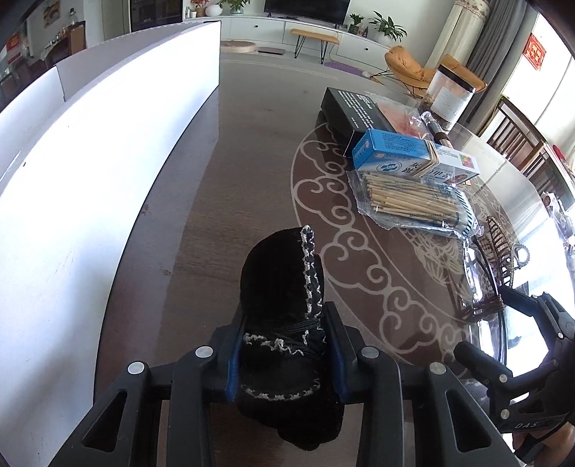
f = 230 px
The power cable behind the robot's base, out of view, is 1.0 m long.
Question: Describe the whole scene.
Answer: A dark, glossy table with a curved edge and a swirling pattern fills most of the view, with a black object with pale speckled trim near the bottom. Boxes, a clear pack of thin wooden sticks and a jar sit towards the right, and a large white panel-like object stands on the left. Chairs, plants and a white cabinet can be seen in the background.

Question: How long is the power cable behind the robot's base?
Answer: The power cable is 1.0 m long.

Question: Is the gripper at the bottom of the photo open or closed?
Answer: Closed around something

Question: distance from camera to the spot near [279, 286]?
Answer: 9.9 cm

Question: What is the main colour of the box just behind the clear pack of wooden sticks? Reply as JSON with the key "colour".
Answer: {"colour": "blue"}

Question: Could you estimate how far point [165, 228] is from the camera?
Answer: 14.2 cm

